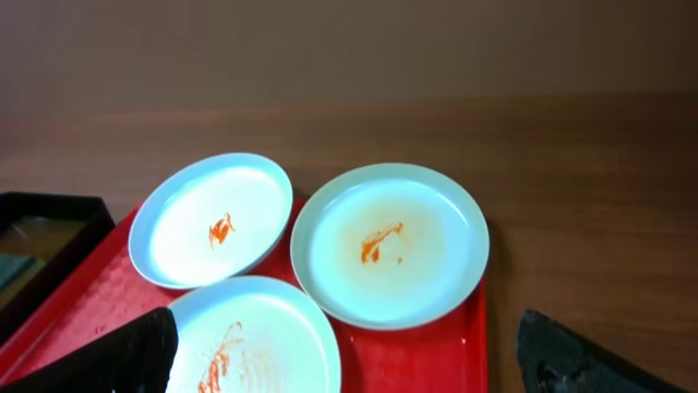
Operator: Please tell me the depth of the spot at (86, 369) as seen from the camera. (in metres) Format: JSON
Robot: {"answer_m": 0.063}
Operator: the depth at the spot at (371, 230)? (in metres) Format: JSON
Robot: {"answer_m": 0.360}
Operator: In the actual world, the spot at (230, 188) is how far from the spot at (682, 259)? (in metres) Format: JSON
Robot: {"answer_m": 0.463}
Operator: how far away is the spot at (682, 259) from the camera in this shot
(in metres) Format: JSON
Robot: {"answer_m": 0.314}
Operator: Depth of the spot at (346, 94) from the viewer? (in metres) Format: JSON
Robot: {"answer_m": 0.606}
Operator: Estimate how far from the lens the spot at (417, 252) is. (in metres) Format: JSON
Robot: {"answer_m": 0.336}
